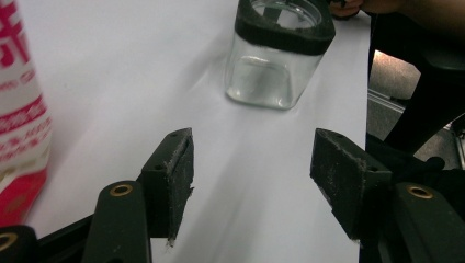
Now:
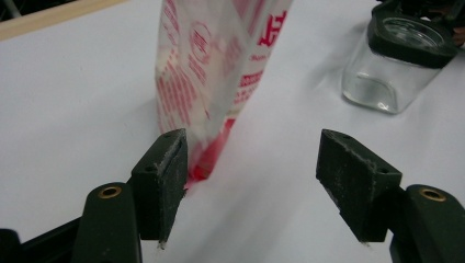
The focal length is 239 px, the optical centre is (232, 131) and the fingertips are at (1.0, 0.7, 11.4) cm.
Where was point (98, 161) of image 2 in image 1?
out of view
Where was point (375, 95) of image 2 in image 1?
[266, 88]
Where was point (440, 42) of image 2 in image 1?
[319, 19]
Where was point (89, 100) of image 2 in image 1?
out of view
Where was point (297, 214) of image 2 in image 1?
out of view
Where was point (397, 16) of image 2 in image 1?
out of view
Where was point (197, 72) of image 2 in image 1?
out of view
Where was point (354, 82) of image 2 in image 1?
[240, 75]
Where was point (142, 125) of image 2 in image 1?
out of view
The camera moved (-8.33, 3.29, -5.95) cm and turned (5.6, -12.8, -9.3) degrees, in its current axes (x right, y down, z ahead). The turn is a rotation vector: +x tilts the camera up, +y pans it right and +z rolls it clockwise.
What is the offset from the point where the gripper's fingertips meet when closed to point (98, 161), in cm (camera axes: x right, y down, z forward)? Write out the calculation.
Same point in image 1: out of view, so can't triangulate
Depth ~ 20.5 cm
Right of the camera = (x - centre x) * depth / focal length = (98 - 232) * 20.5 / 239 = -11.5 cm
Down from the camera = (y - centre y) * depth / focal length = (161 - 131) * 20.5 / 239 = 2.6 cm
From the fingertips = (right, down, depth) - fingertips = (-11.5, 2.6, 20.5) - (1.0, 0.7, 11.4) = (-12.5, 1.9, 9.1) cm
Between the fingers? no
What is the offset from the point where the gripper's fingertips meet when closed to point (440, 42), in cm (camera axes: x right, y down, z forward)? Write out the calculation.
Same point in image 1: (319, 19)
Lens distortion: small
With the camera's turn undone = (319, 19) rotated by (-5.6, 12.8, 9.3) degrees = (398, 56)
Parallax in x = 398 - 440 = -42 px
Pixels from centre = 398 - 232 = 166 px
Depth = (focal length * move right - pixels from centre * move ahead) / parallax = (239 * (-8.33) - 166 * (-5.95)) / (-42) = (-1990.87 - (-987.7)) / (-42) = -1003.17 / (-42) = 23.9 cm
Right of the camera ~ 21.0 cm
Down from the camera ~ -9.0 cm
From the fingertips = (right, down, depth) - fingertips = (21.0, -9.0, 23.9) - (1.0, 0.7, 11.4) = (20.0, -9.7, 12.5) cm
Between the fingers? no
